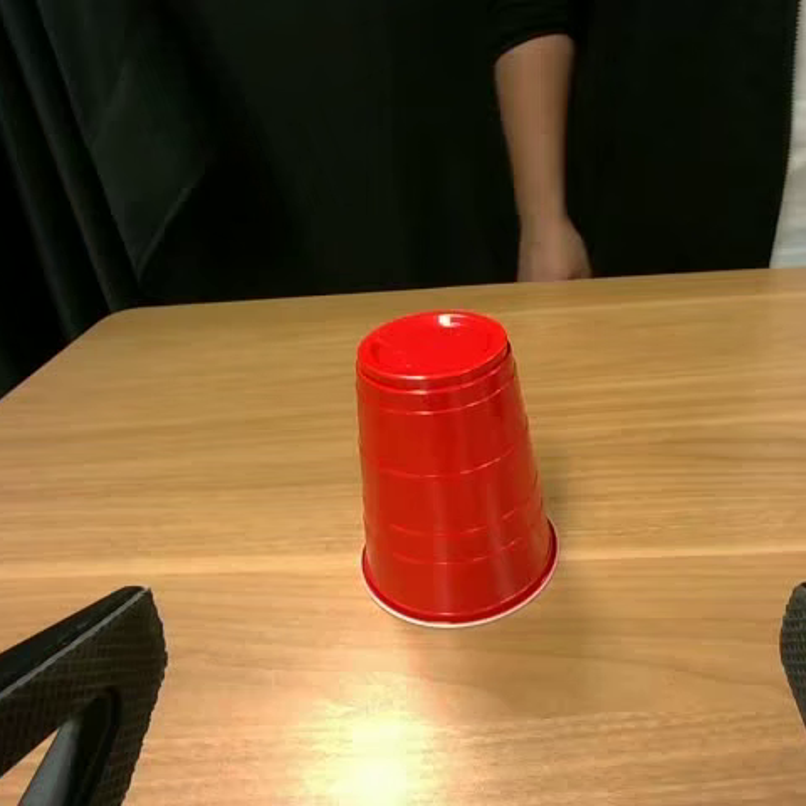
A gripper closing on the red cup near (x=462, y=541) needs an opening of about 7.2 centimetres.
The estimate for the length of the red cup near (x=462, y=541) is 13.5 centimetres.
